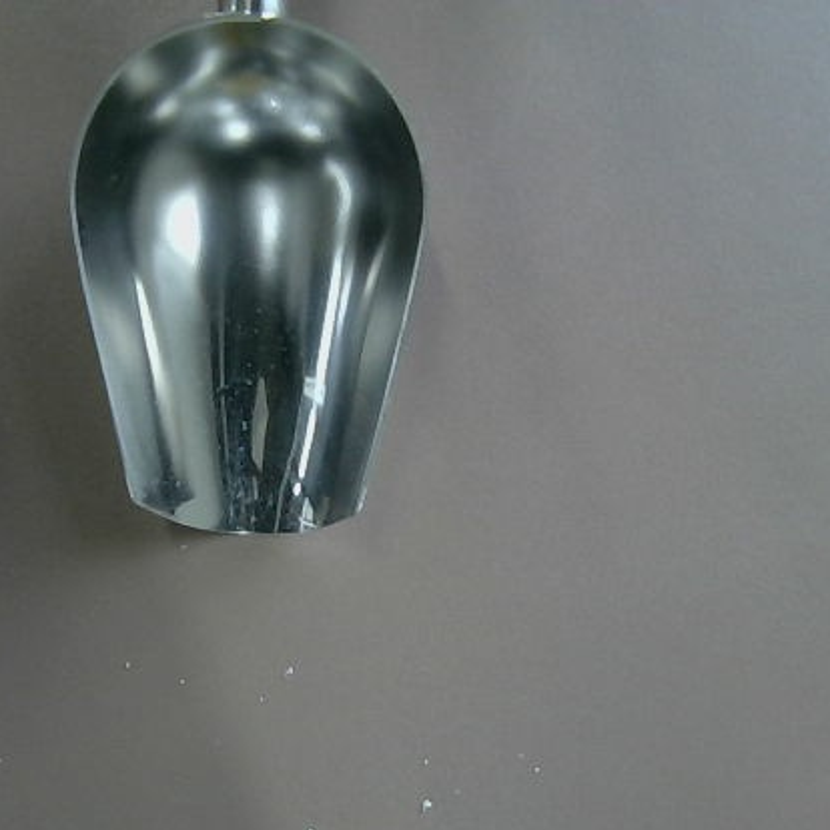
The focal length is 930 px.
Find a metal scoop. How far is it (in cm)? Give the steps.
Location: (247, 195)
Edges: (81, 266), (416, 266)
Size in pixels = 416 - 81 = 335 px
Actual size: about 9.4 cm
Depth = focal length * actual size / size in pixels = 930 * 9.4 / 335 = 26.1 cm
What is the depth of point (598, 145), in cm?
29.1
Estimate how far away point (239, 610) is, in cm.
30.4
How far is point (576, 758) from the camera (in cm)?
30.9
